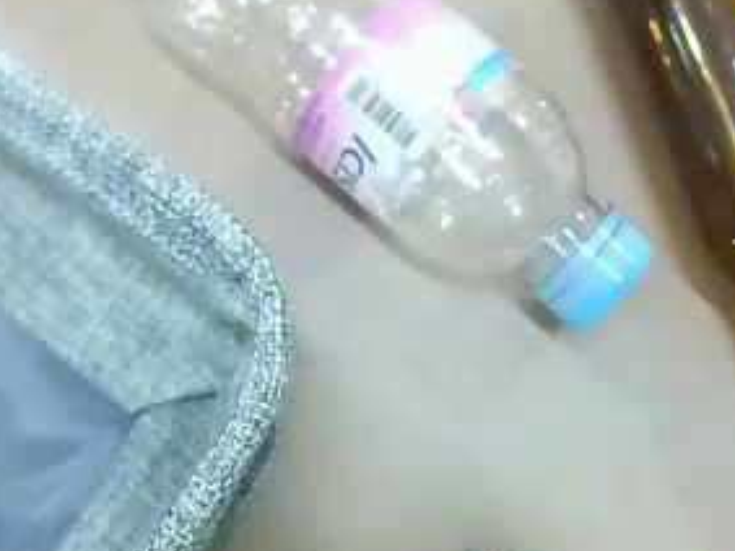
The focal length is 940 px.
Operator: What's the depth of the tabletop at (427,393) in this frame? Report lengths in mm.
Robot: Around 264mm.
Operator: Give the depth of pixel (445,424) relative to the camera. Report lengths in mm.
Robot: Around 263mm.
Operator: Less than 100mm between the lens and pixel (489,261)?
Robot: No.
